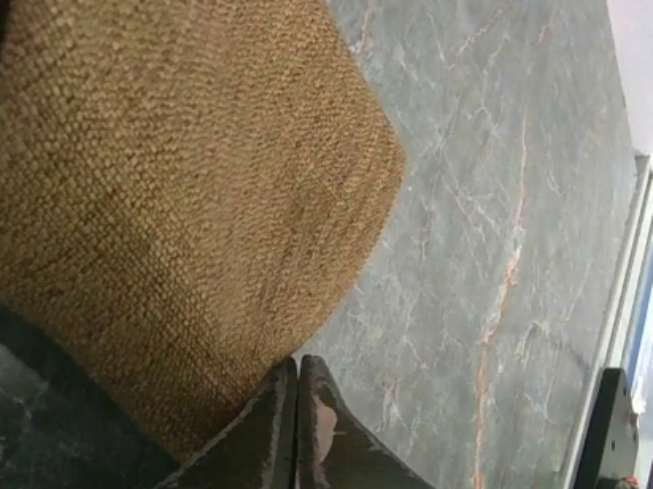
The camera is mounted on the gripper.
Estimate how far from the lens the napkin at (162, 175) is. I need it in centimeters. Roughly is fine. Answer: 11 centimeters.
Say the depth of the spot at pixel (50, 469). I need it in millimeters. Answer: 104 millimeters.
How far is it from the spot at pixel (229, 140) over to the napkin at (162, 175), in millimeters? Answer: 20 millimeters.
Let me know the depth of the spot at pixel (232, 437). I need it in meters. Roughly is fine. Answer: 0.10 meters.
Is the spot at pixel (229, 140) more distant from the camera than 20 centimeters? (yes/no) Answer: No.
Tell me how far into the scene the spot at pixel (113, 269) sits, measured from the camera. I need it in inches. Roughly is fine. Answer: 4 inches.
